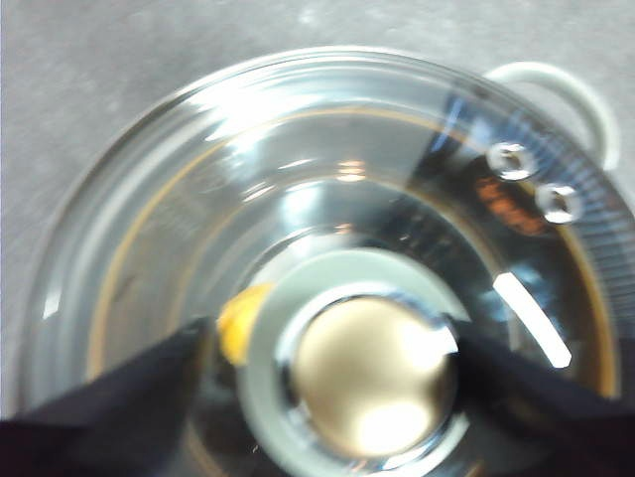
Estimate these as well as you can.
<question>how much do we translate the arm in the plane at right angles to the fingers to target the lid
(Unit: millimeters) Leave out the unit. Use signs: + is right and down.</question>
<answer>-40, -28</answer>
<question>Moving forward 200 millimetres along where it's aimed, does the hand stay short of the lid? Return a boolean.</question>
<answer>False</answer>
